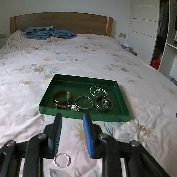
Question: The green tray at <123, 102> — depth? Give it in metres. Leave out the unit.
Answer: 0.389

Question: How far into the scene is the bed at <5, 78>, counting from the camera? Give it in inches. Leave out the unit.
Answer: 17.1

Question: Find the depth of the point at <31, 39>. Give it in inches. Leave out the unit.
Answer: 45.8

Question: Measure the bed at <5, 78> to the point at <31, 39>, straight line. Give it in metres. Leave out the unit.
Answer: 1.011

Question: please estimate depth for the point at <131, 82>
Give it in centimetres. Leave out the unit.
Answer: 57.2

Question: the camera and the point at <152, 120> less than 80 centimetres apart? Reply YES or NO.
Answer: YES.

